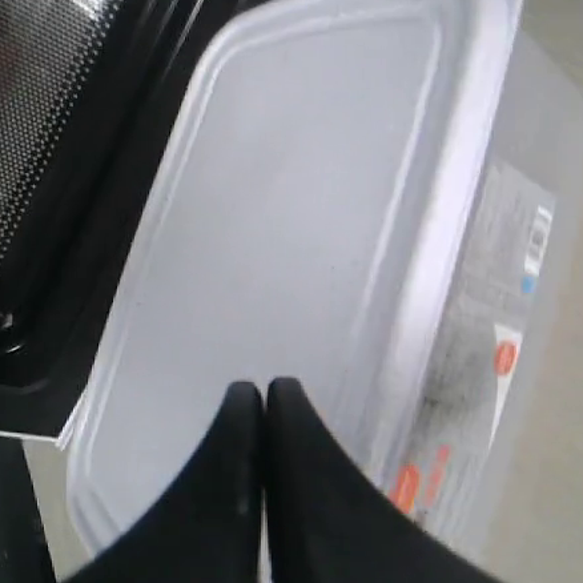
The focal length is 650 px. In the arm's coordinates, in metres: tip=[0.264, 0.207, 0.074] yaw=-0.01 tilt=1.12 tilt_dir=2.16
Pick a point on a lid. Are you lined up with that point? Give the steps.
Lid: pixel (292, 213)
Spot straight below the gripper: (396, 455)
Error right in the picture ~ -0.019 m
Error up in the picture ~ 0.065 m
Picture right, in the arm's axes = (cos(yaw), sin(yaw)) = (cos(-0.01), sin(-0.01)) = (1.000, -0.010)
Picture up, in the arm's axes = (-sin(yaw), cos(yaw)) = (0.010, 1.000)
Move = error right * picture right + error up * picture up = -0.019 * (1.000, -0.010) + 0.065 * (0.010, 1.000) = (-0.018, 0.065) m
New position = tip + move = (0.264, 0.207) + (-0.018, 0.065) = (0.246, 0.272) m
Length of the move = sqrt((-0.018)**2 + 0.065**2) = 0.067 m
Lined up (within 0.02 m)? 0.067 >= 0.02, so no
